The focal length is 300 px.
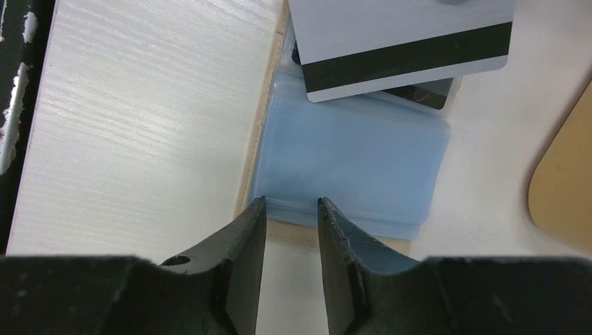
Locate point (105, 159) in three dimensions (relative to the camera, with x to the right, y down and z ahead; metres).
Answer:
(-0.085, -0.004, 0.135)

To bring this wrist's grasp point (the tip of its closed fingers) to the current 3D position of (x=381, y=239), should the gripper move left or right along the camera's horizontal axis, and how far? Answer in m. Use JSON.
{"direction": "right", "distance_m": 0.051}

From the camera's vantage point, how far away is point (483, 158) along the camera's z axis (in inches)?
7.21

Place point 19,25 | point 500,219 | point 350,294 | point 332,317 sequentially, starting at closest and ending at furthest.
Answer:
point 350,294 → point 332,317 → point 19,25 → point 500,219

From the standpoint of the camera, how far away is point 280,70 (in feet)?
0.453

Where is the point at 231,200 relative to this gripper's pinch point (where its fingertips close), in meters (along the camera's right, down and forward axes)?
(-0.030, -0.001, 0.004)

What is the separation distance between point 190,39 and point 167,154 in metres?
0.053

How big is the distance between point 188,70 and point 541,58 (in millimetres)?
197

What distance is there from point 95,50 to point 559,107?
256 millimetres

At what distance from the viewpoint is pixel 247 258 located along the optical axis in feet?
0.291

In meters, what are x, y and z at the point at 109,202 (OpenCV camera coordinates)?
(-0.086, 0.016, 0.140)

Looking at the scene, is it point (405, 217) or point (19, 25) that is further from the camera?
point (405, 217)

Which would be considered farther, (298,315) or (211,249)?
(298,315)

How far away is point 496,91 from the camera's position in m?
0.174

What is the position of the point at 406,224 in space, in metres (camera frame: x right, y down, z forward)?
(0.062, 0.031, 0.167)

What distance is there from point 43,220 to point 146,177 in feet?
0.160

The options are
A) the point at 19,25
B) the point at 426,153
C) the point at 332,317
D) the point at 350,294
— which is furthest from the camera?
the point at 426,153

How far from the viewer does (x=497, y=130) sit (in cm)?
18.0

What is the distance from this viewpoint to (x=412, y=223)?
0.168 metres

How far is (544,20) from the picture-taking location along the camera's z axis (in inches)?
6.67

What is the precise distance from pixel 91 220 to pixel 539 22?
0.259m

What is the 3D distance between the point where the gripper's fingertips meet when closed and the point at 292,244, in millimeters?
31

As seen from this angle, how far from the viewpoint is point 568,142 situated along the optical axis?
0.176 meters

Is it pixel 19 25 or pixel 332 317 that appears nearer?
pixel 332 317

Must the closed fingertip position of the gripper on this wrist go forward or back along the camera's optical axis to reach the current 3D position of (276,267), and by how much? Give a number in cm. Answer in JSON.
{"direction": "forward", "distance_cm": 1.9}

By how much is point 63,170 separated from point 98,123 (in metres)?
0.027

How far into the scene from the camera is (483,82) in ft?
0.558
